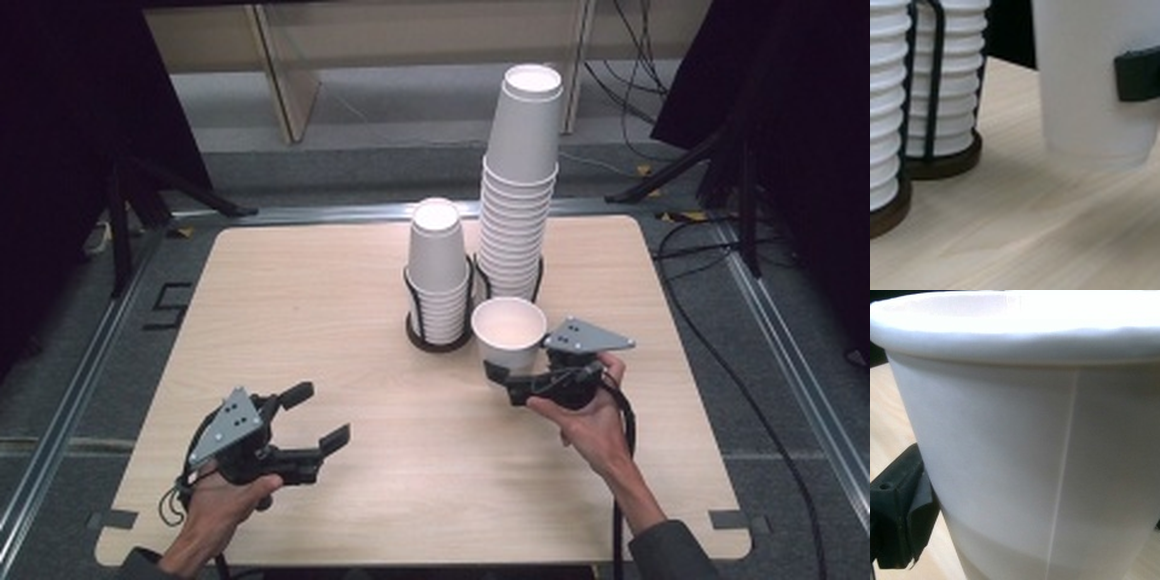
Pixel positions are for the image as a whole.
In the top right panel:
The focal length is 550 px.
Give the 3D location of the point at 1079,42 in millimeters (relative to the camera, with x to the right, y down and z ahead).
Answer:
(30, -50, 281)

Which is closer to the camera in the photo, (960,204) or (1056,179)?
(960,204)

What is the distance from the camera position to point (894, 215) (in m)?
0.32

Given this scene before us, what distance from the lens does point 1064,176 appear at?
1.366 feet

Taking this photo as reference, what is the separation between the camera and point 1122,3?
0.885 ft

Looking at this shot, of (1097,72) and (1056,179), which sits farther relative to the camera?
(1056,179)

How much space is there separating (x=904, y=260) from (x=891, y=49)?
0.374 ft

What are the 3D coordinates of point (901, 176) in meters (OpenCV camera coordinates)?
(-0.073, 0.020, 0.347)

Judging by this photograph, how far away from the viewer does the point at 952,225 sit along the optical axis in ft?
1.11

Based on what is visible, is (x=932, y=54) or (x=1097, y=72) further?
(x=932, y=54)

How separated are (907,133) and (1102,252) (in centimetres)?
13.9

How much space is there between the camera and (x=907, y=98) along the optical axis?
33.1 centimetres

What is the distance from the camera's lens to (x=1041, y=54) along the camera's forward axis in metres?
0.30

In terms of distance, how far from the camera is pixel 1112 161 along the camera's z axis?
302 millimetres

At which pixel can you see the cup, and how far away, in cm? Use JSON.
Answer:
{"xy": [1107, 47], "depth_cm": 27.8}

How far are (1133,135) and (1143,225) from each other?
0.312 feet

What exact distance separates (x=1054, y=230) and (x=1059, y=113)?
8.5cm

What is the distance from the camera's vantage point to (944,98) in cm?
37.4
